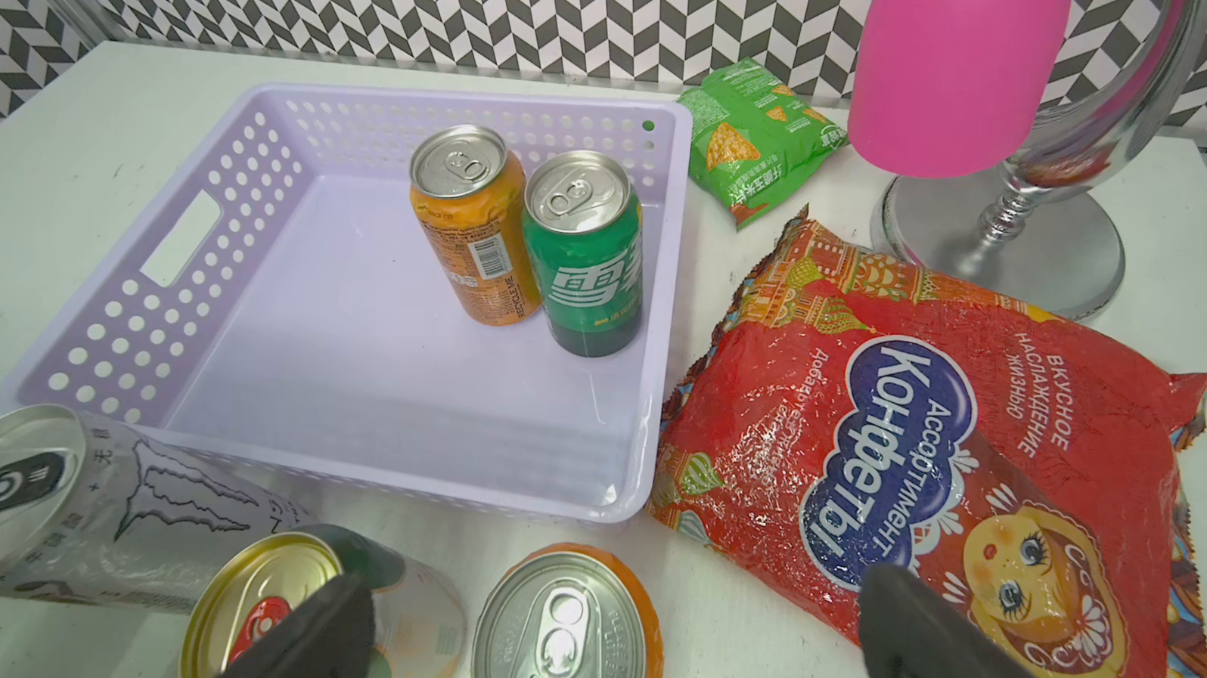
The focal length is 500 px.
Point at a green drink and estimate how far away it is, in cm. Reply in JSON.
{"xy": [585, 264], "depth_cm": 25.9}
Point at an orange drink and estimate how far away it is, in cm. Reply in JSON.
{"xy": [476, 233], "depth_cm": 28.0}
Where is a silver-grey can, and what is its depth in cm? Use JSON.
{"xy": [79, 490], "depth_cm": 16.7}
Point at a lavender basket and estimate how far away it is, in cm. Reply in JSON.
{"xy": [79, 366], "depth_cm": 29.9}
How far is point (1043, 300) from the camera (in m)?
0.318
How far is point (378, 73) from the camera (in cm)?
51.7
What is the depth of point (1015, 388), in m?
0.261
